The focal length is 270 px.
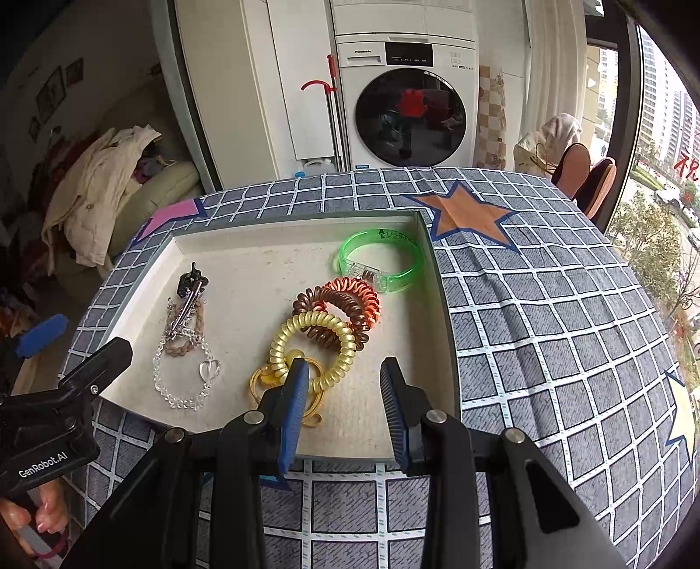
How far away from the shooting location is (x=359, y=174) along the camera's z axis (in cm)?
38.1

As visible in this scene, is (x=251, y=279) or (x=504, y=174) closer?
(x=251, y=279)

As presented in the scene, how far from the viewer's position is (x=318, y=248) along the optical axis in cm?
26.8

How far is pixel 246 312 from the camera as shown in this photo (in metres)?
0.22

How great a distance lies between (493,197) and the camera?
0.32m

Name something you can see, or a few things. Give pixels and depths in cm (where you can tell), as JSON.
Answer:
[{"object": "green bangle", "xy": [381, 258]}, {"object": "shallow white-lined tray", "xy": [245, 250], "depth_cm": 28.3}, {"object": "yellow coil tie", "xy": [313, 346]}, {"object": "heart", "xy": [186, 377], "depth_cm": 18.4}, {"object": "window", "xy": [656, 131]}, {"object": "yellow cord", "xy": [281, 374]}]

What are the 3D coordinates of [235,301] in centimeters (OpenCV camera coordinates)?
(-9.7, 0.2, 23.2)

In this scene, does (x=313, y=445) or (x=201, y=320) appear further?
(x=201, y=320)

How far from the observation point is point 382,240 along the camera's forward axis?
262 millimetres

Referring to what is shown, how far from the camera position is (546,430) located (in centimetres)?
12.6

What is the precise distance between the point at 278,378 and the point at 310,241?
153 millimetres

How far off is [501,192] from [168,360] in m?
0.46

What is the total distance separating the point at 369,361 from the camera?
18.2 centimetres

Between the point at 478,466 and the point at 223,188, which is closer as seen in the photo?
the point at 478,466

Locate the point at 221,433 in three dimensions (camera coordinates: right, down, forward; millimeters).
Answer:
(-37, 41, 69)

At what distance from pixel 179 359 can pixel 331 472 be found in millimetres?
154

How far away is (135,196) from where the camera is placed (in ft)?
2.40

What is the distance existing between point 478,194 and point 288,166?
3.298 feet
